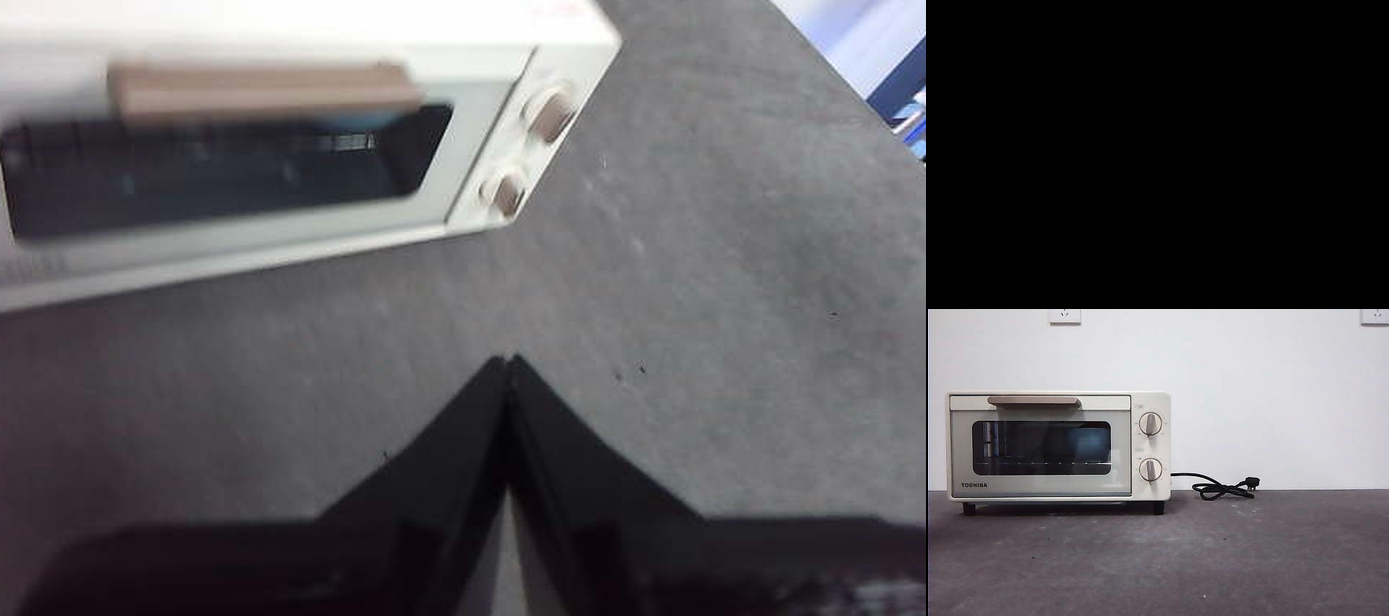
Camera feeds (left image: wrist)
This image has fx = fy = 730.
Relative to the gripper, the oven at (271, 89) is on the left.
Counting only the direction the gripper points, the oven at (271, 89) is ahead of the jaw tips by 21.8 cm.
